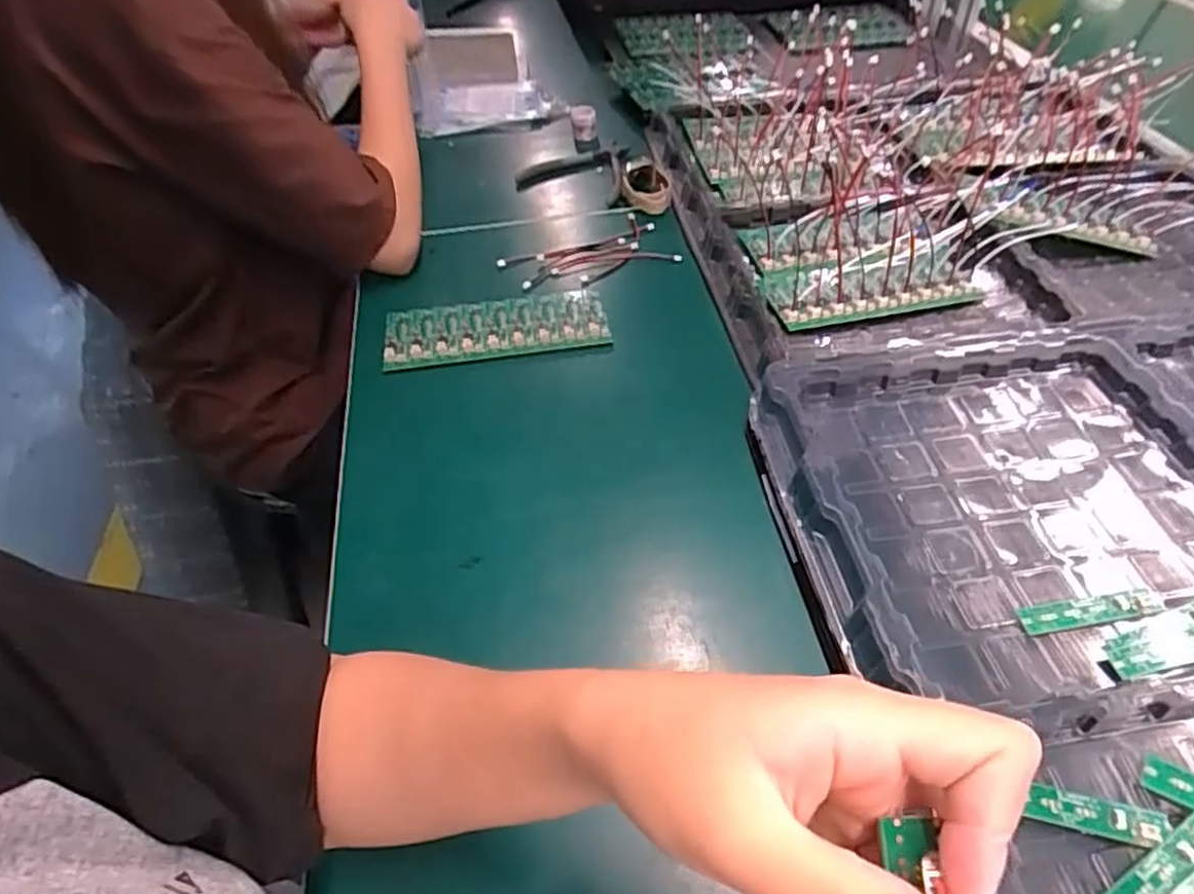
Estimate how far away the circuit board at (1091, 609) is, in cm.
39.2
